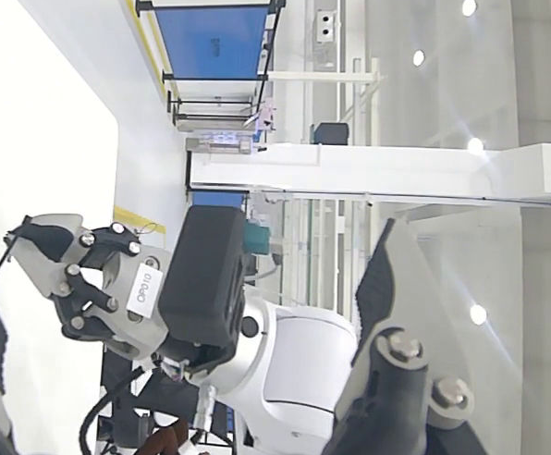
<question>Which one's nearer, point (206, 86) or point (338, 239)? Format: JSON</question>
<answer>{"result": "point (206, 86)"}</answer>
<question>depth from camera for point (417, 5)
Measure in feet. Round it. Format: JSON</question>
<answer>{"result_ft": 17}</answer>
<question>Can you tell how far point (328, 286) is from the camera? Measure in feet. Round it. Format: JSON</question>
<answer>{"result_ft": 21}</answer>
